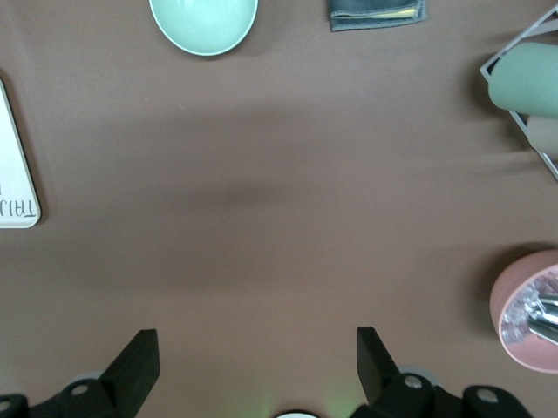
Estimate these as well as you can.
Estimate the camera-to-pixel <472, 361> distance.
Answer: 638 mm.
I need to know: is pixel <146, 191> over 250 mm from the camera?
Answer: Yes
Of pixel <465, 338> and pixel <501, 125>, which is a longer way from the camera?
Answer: Pixel <465, 338> sits farther back.
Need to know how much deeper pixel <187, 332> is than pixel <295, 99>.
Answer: Pixel <187, 332> is farther by 160 mm.
